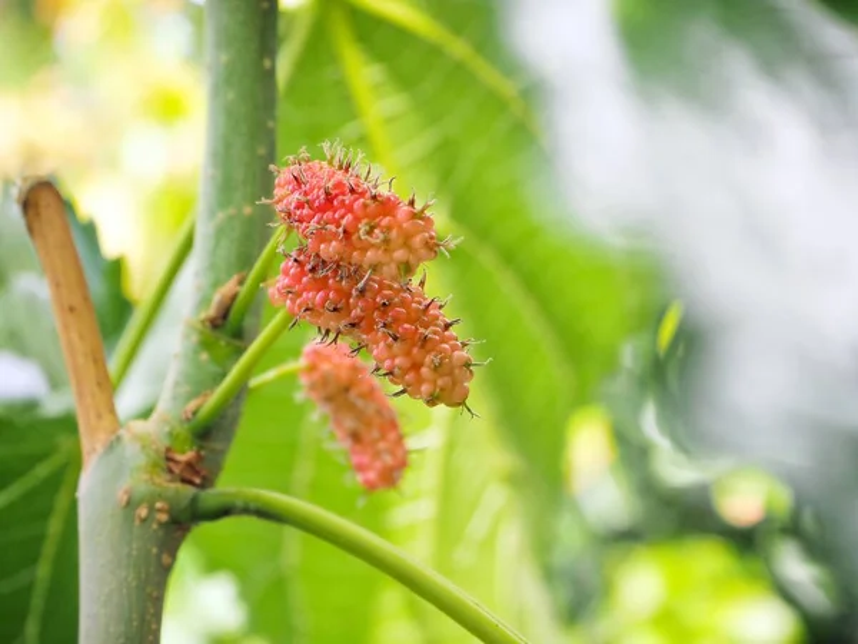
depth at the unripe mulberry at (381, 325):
17 centimeters
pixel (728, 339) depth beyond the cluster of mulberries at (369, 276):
7 centimeters
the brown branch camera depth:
19 centimeters
